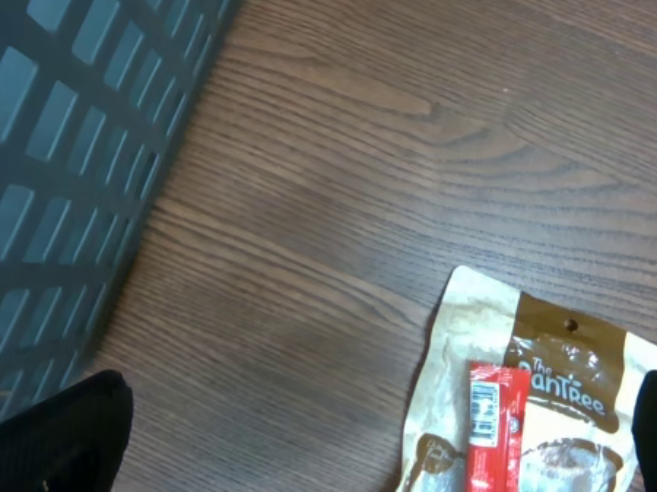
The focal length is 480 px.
Compared with the basket at (24,156), is the pouch at (549,375) on the right or the left in the picture?
Answer:
Right
The pouch at (549,375) stays where it is. Does the basket at (24,156) need to move up or down in the image to get there?
Answer:
Down
Tell me whether the basket at (24,156) has to head closer to the camera or farther from the camera to reach the pouch at (549,375).
Answer:
Farther
